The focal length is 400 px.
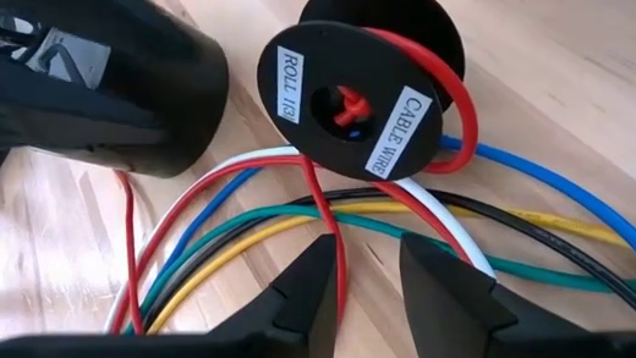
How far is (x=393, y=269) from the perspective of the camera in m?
0.165

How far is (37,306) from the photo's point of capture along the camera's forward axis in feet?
1.143

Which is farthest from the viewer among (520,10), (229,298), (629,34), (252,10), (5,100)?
(252,10)

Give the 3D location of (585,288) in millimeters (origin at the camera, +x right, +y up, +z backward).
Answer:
(85, -35, -122)

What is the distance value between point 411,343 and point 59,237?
0.329m

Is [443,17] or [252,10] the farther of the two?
[252,10]

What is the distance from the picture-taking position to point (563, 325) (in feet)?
0.196

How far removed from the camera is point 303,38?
120mm

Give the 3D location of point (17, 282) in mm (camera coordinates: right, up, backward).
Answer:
(-286, -99, -382)

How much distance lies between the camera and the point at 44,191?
1.279 feet

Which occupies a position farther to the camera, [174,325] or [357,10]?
[174,325]

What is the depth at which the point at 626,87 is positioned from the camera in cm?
12.9

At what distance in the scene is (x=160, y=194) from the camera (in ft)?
0.901

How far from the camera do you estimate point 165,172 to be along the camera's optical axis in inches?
10.24

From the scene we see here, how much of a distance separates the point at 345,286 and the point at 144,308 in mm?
147

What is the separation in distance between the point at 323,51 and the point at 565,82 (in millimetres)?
90

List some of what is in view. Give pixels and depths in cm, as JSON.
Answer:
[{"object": "small spool", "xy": [362, 83], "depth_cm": 12.3}]

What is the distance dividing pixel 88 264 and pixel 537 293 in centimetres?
31.3
